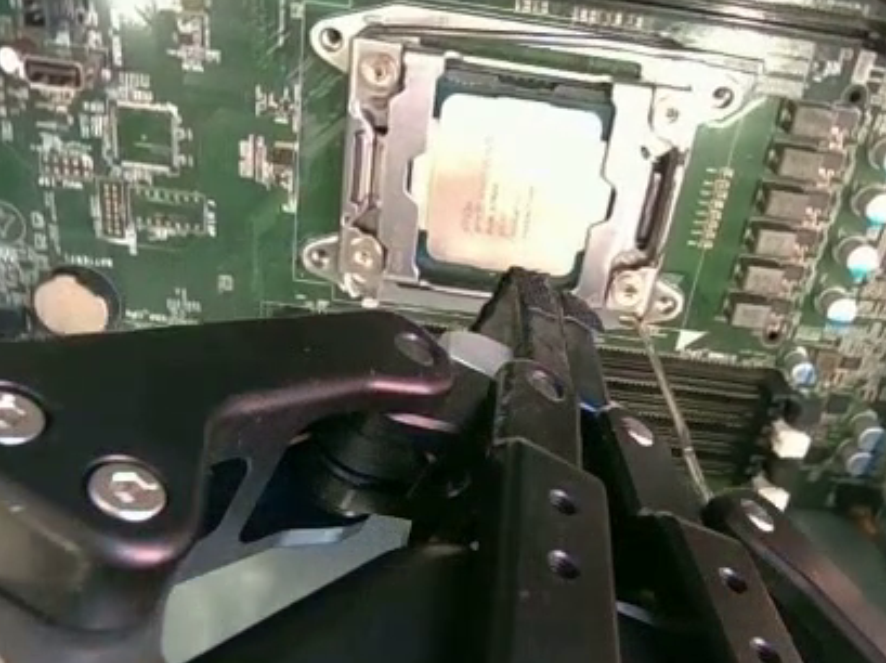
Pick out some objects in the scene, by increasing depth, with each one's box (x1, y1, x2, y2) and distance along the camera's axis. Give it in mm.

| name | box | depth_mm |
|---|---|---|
| cylindrical capacitor | [836, 236, 880, 282] | 218 |
| cylindrical capacitor | [817, 288, 858, 325] | 226 |
| cylindrical capacitor | [782, 347, 817, 388] | 237 |
| cylindrical capacitor | [849, 410, 886, 453] | 247 |
| cylindrical capacitor | [838, 442, 873, 479] | 253 |

